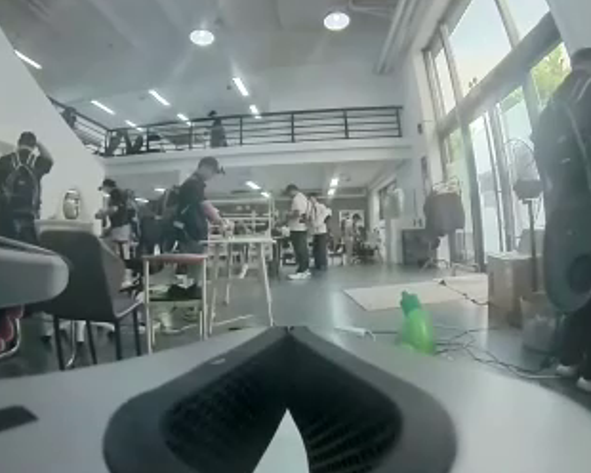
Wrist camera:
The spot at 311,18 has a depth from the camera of 4916 mm.
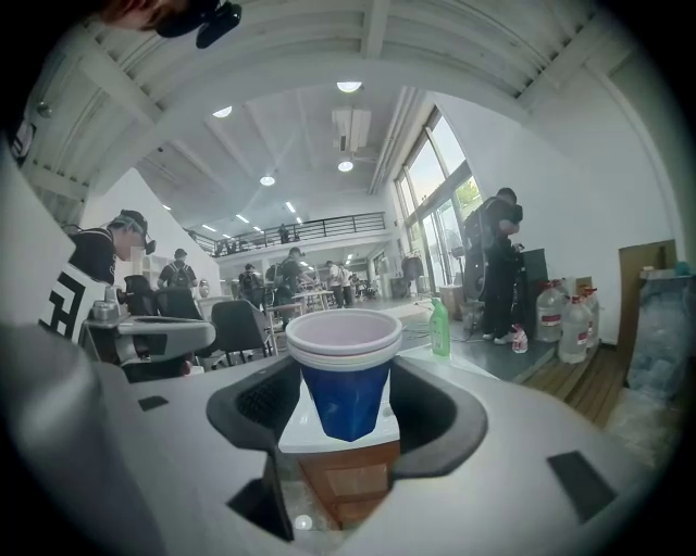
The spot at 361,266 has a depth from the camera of 7285 mm.
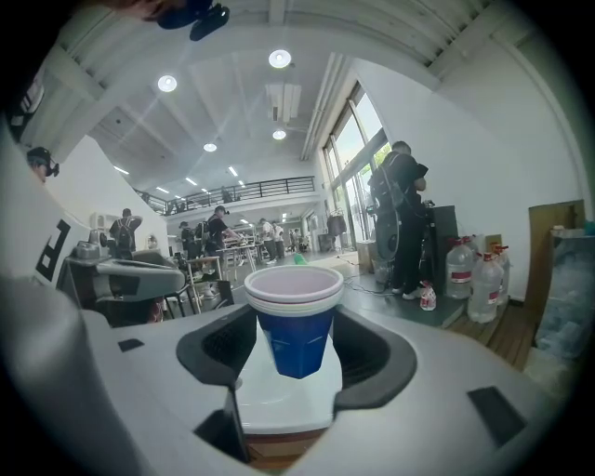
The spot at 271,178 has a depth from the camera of 6122 mm.
